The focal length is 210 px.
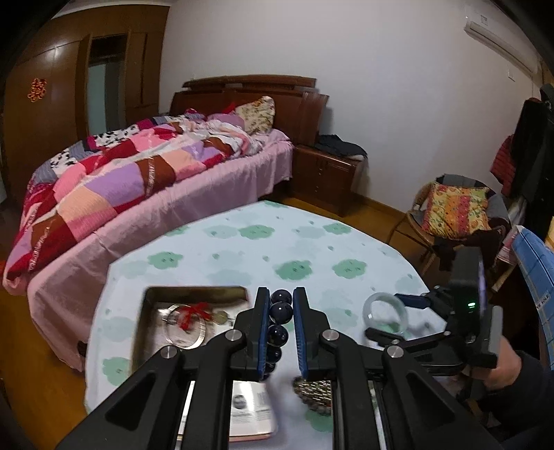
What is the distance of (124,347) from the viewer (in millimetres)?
203

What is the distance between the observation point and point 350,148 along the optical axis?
154.2 cm

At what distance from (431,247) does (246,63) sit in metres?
2.343

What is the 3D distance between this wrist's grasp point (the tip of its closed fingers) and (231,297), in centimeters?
18.0

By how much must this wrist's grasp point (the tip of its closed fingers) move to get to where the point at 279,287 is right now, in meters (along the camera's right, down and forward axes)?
(0.001, 0.044, 0.210)

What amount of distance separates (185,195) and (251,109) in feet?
3.790

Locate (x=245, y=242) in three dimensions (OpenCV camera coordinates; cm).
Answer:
(-6.5, 0.7, 40.9)

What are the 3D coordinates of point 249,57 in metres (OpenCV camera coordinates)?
(-0.313, -1.911, 1.621)

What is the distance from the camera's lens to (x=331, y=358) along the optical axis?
0.070 m

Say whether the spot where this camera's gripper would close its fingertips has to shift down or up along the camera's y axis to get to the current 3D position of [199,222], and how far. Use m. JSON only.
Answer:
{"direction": "up", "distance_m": 0.070}

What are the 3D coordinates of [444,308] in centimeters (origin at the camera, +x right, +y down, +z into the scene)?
(20.7, 8.7, 19.7)

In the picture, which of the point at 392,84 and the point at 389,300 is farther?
the point at 392,84

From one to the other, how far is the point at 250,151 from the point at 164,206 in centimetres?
72.2

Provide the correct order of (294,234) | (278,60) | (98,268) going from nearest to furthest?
(294,234) < (98,268) < (278,60)

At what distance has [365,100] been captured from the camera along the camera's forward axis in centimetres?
141.5

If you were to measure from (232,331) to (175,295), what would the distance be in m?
0.228

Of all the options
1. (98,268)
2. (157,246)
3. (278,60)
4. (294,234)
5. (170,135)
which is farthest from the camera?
(278,60)

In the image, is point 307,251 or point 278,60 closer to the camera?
point 307,251

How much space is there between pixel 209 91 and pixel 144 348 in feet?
8.300

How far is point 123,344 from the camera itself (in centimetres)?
20.6

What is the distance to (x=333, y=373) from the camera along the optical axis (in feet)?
0.212

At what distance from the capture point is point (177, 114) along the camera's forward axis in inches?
83.10

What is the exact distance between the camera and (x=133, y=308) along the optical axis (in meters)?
0.255

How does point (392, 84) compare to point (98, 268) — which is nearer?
point (98, 268)

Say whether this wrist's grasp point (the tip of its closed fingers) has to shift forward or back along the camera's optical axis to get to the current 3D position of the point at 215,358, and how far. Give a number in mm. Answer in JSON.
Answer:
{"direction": "back", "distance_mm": 65}

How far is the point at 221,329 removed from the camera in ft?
0.875

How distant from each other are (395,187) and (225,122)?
61.05 inches
